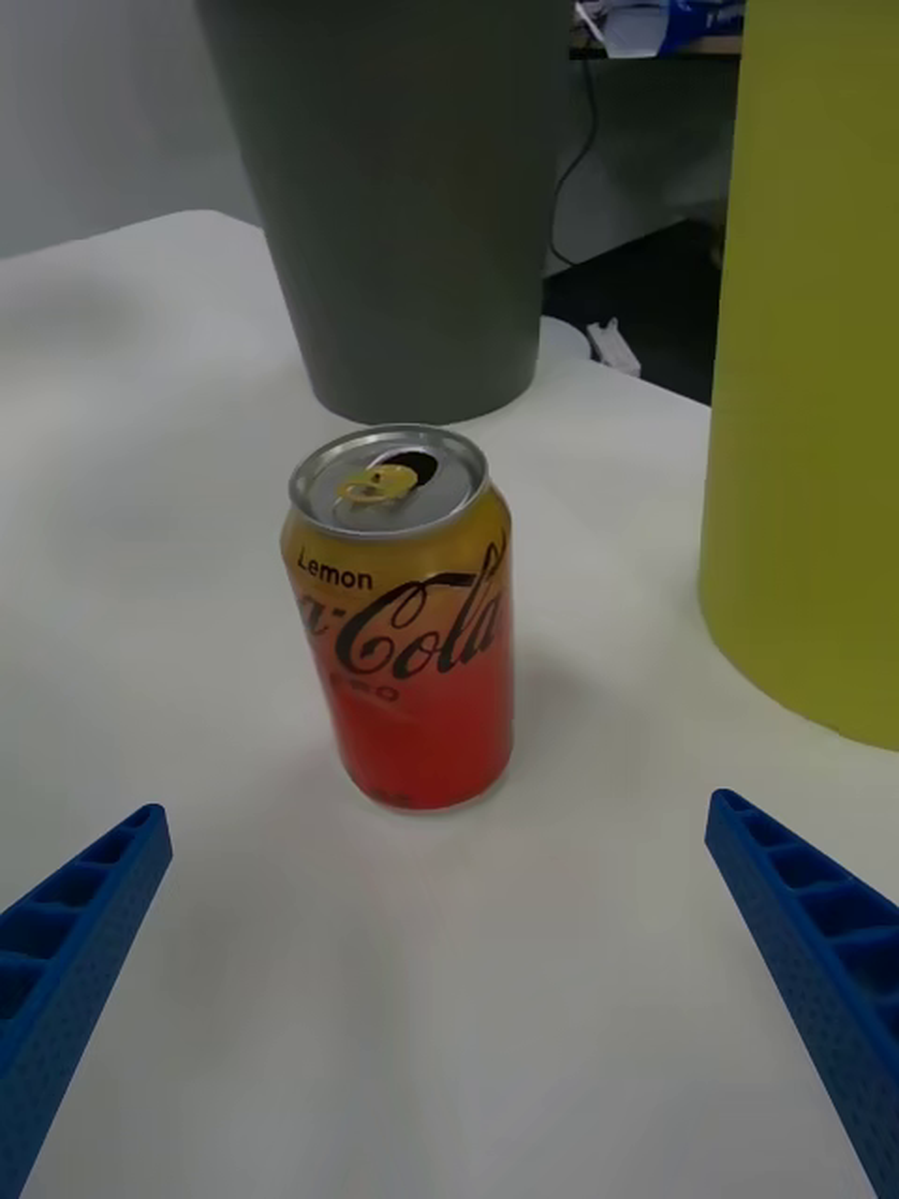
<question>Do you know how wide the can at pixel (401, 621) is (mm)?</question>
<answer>62 mm</answer>
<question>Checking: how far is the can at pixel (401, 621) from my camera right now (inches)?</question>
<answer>7.6 in</answer>
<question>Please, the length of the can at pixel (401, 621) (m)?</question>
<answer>0.129 m</answer>
